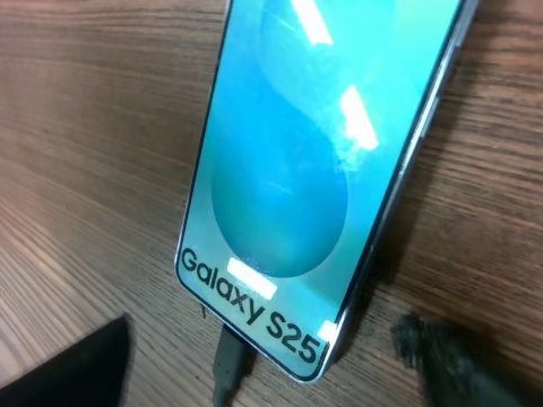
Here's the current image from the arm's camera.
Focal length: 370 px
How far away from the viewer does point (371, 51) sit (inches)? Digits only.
3.5
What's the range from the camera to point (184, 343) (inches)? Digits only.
6.2
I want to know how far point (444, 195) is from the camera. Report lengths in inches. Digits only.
3.6
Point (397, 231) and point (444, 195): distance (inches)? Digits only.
0.6
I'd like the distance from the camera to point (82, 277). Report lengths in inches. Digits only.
8.0
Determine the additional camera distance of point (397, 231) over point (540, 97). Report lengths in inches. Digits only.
0.8
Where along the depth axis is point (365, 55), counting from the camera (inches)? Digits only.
3.5
